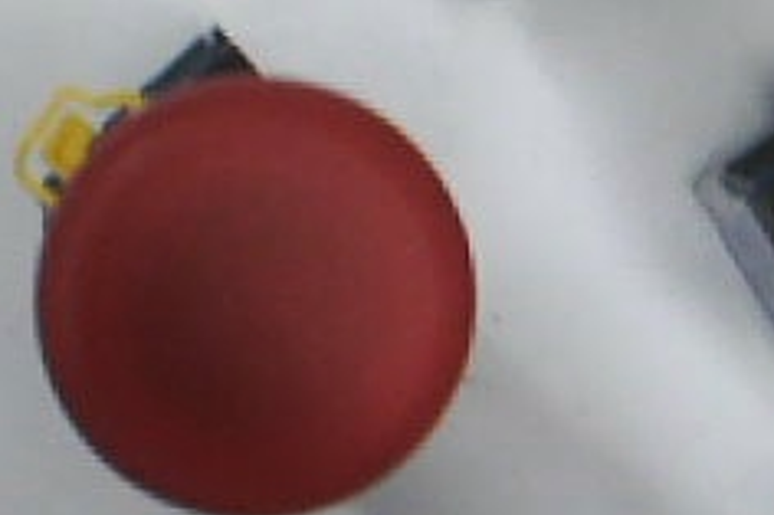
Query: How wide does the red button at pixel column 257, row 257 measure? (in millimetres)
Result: Probably around 37 millimetres.
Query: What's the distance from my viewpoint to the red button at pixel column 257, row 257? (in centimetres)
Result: About 13.6 centimetres from the camera.
